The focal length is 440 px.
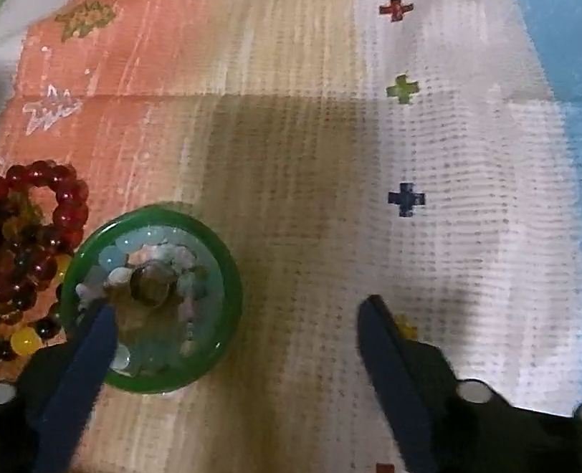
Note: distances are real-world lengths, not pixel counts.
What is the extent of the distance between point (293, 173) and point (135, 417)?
0.121 meters

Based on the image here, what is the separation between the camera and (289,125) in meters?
0.199

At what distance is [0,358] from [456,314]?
194 mm

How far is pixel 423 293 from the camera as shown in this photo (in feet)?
0.539

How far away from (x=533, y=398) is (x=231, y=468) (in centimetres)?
11.7

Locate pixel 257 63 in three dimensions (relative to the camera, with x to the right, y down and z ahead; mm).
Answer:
(-16, -89, 214)

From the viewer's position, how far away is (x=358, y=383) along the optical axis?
153 mm

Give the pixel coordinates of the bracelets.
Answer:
(16, 253)

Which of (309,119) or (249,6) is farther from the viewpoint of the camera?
(249,6)

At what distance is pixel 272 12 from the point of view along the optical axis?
8.90 inches

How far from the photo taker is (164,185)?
0.192m

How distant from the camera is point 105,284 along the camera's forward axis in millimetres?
174

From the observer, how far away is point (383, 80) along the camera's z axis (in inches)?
8.02

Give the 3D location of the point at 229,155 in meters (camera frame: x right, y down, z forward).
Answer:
(-0.028, -0.037, 0.195)

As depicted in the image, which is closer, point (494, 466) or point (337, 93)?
point (494, 466)

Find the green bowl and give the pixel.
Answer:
[223, 317]

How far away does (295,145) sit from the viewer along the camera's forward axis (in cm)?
19.4

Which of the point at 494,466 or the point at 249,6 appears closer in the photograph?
the point at 494,466

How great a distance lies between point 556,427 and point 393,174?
5.12 inches
